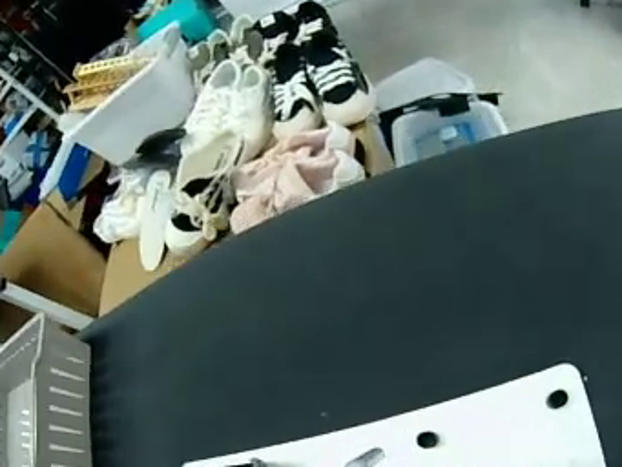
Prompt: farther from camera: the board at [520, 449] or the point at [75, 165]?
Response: point at [75, 165]

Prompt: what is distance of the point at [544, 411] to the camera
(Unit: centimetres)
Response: 17.1

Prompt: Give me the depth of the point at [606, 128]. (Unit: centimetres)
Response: 25.3

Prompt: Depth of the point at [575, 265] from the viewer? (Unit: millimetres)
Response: 212

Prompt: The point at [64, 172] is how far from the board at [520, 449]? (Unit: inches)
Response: 85.3

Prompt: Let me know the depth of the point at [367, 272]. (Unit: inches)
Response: 10.9

